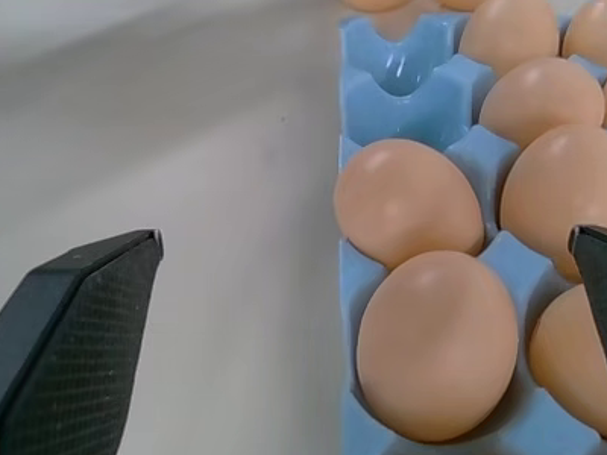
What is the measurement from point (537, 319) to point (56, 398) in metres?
0.128

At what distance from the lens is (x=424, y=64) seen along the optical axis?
0.256m

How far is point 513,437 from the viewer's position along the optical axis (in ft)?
0.444

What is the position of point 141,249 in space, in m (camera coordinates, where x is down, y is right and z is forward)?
(0.003, -0.025, 0.097)

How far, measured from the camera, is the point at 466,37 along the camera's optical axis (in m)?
0.247

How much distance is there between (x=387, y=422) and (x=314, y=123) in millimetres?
149

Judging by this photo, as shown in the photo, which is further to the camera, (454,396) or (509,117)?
(509,117)

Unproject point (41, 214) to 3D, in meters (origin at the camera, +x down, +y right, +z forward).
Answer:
(-0.005, -0.101, 0.238)

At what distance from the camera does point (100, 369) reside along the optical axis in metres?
0.078

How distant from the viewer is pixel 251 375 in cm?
18.6

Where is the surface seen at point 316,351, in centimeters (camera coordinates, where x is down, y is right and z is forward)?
(3.8, 0.4, 19.0)

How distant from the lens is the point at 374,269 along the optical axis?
0.167 metres

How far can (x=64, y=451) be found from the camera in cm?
6.9

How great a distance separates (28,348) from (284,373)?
0.127 m

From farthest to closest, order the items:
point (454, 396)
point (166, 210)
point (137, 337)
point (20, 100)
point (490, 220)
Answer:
point (20, 100), point (166, 210), point (490, 220), point (454, 396), point (137, 337)

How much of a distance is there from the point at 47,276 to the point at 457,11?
0.923ft

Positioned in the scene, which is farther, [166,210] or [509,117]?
[166,210]

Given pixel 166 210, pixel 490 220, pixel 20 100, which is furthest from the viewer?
pixel 20 100

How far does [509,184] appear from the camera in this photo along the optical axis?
0.602 ft

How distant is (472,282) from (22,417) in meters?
0.107

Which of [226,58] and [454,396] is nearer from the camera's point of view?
[454,396]

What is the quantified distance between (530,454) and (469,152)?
9.7 cm

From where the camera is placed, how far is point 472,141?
0.195 metres
